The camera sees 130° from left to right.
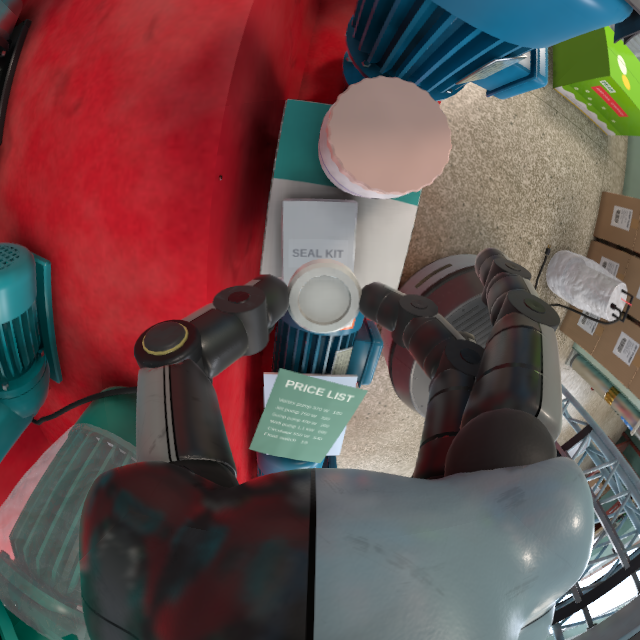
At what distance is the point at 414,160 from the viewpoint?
0.161 meters

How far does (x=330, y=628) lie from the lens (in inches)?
0.55

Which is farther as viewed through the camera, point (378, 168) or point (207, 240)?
point (207, 240)

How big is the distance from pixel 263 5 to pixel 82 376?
53.7 centimetres

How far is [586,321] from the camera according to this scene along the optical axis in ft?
2.980

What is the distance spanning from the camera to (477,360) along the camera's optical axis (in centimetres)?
10.1

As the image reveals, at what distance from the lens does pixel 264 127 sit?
0.339 m

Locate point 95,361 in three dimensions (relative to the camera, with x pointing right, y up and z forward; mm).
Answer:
(-313, -58, 303)

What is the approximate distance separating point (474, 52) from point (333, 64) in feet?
1.473

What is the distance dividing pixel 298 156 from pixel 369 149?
12.3cm

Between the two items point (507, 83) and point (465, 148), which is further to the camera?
point (465, 148)

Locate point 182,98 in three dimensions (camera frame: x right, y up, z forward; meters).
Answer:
(-0.126, 0.202, 0.179)

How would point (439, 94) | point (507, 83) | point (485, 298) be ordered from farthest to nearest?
1. point (439, 94)
2. point (507, 83)
3. point (485, 298)

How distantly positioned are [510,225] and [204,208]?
3.590ft

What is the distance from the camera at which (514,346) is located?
0.062 m

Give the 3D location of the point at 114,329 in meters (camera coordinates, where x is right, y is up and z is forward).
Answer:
(-0.252, -0.012, 0.282)

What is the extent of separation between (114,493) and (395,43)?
1.227 feet

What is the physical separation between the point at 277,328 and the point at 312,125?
399mm

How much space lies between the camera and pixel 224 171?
23.8 cm

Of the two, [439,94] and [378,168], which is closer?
[378,168]

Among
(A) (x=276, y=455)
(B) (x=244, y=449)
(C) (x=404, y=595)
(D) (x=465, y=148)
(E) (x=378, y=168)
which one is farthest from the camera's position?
(D) (x=465, y=148)

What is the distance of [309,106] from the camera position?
230mm

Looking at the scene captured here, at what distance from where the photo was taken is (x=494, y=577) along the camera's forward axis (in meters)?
0.018
